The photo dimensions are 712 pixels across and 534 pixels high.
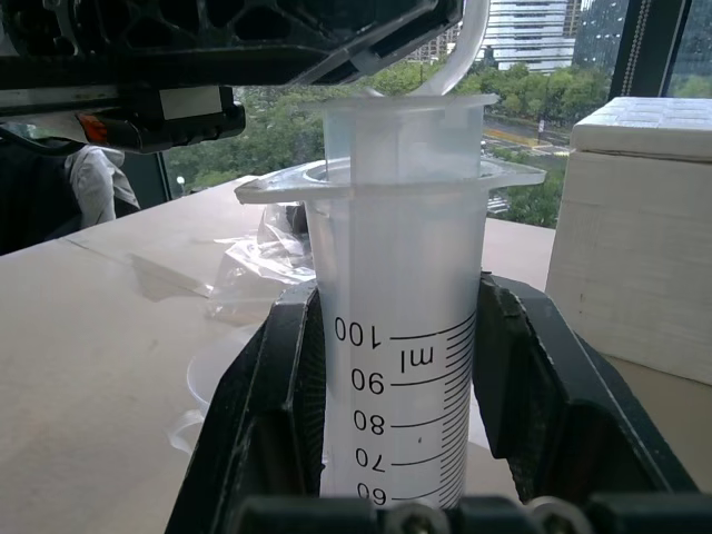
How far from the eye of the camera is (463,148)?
76 millimetres

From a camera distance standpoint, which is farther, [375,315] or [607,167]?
[607,167]

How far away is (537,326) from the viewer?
0.228ft

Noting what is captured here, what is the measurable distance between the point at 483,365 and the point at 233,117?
0.281 feet

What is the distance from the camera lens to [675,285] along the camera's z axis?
304 mm

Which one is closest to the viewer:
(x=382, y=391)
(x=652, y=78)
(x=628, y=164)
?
(x=382, y=391)

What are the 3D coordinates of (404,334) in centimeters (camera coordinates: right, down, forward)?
(1.0, 1.2, 8.1)

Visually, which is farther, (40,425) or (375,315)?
(40,425)

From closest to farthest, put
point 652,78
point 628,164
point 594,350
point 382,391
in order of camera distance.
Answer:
point 594,350
point 382,391
point 628,164
point 652,78

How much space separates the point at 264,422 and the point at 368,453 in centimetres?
3.8

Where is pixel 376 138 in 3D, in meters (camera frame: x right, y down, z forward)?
(0.004, -0.021, 0.073)

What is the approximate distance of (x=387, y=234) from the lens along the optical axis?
0.075 metres

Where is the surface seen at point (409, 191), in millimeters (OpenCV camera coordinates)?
(10, -12, 73)

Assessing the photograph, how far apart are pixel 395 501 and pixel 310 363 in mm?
40

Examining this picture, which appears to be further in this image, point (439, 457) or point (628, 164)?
point (628, 164)

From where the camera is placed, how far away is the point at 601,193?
0.309m

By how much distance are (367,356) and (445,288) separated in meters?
0.019

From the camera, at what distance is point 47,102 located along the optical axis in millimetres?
84

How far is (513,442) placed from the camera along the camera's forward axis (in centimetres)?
7.4

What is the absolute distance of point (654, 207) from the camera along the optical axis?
0.961 feet

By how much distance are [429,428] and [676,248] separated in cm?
29.2

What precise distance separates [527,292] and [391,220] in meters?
0.029

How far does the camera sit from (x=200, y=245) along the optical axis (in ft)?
1.866
